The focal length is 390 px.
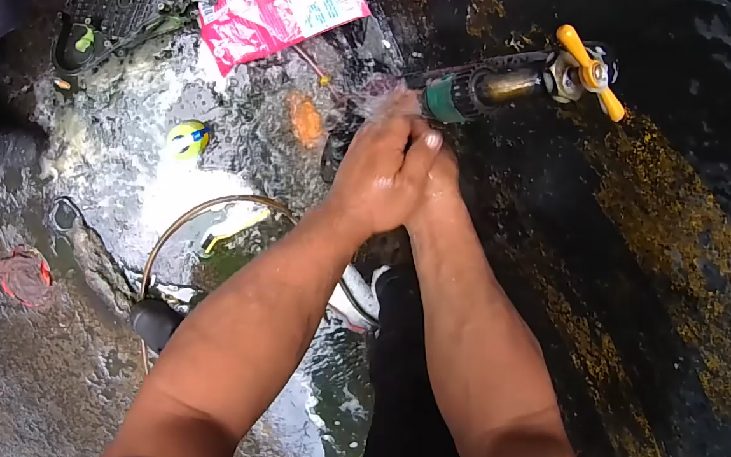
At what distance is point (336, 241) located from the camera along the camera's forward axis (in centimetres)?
32.4

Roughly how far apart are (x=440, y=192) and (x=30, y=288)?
98.8cm

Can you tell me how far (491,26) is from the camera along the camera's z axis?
1.424 feet

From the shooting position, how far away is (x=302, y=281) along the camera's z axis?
1.005 ft

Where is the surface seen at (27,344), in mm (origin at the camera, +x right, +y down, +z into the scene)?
(-927, 322, 751)

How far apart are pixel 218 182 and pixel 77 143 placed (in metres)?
0.340

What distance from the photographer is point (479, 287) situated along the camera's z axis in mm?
343

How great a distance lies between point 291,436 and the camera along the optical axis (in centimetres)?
103.4

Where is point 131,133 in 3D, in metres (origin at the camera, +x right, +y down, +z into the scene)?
(-0.482, -0.206, 0.697)

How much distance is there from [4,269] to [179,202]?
547 millimetres

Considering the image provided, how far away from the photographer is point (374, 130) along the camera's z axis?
0.358 metres

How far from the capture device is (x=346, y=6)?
0.649 m

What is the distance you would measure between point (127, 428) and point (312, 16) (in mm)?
705

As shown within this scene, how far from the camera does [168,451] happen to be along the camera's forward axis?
0.187m

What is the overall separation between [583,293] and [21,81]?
1.158 m

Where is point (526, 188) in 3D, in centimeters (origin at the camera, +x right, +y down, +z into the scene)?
(24.1, -6.0, 55.0)

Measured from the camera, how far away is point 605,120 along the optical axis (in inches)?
12.85
